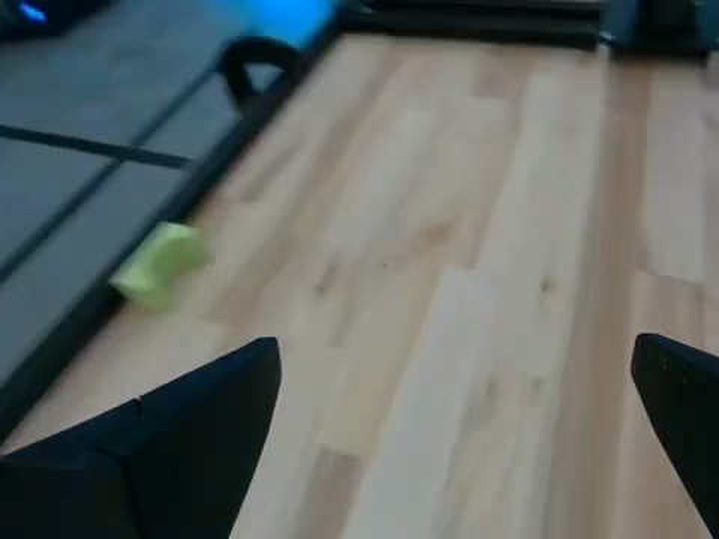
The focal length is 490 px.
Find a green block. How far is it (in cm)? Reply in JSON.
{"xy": [161, 265], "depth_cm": 36.3}
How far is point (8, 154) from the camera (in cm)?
214.0
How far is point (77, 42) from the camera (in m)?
2.781
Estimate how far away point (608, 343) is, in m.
0.308
